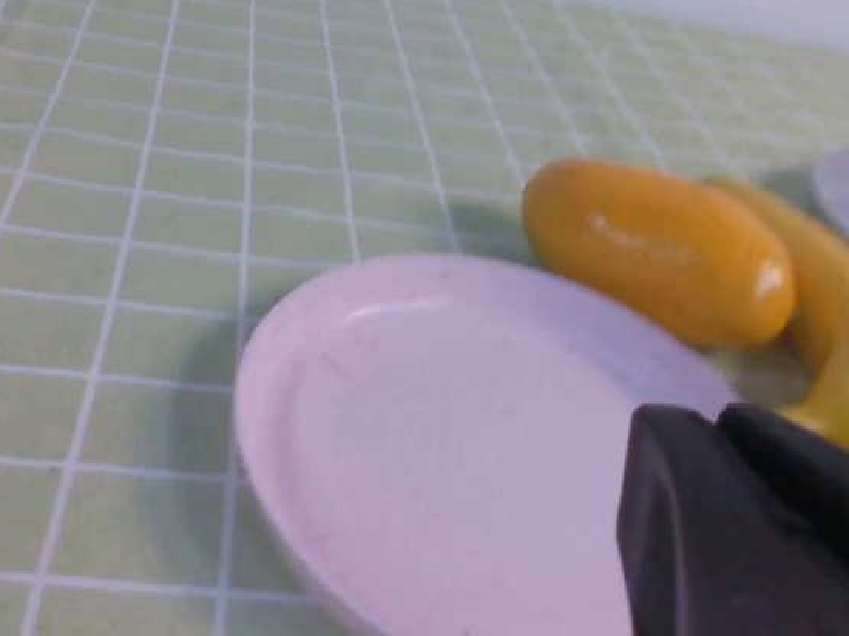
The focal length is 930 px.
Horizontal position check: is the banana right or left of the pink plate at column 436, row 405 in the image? right
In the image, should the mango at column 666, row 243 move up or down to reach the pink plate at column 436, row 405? down
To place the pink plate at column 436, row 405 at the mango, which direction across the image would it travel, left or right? right
